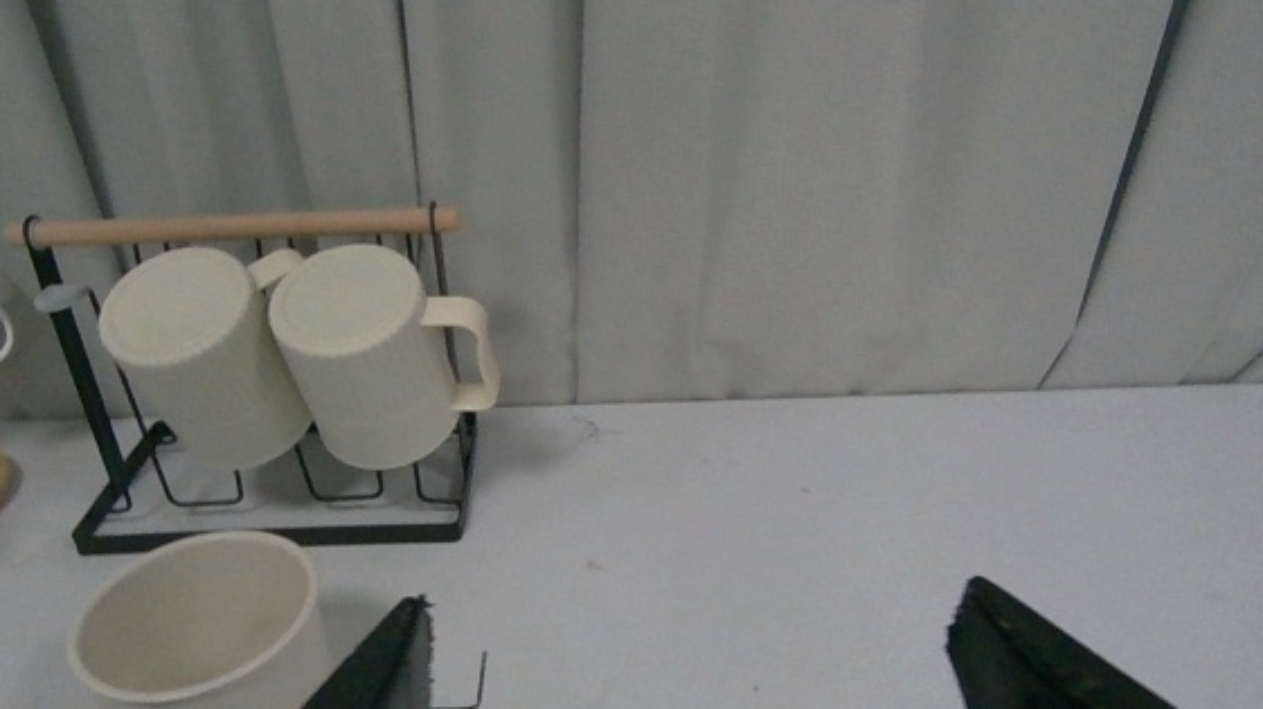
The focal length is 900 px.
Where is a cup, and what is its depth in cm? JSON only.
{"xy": [356, 325], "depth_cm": 42.2}
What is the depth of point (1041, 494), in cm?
54.8
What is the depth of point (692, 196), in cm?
53.9
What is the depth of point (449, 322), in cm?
43.3
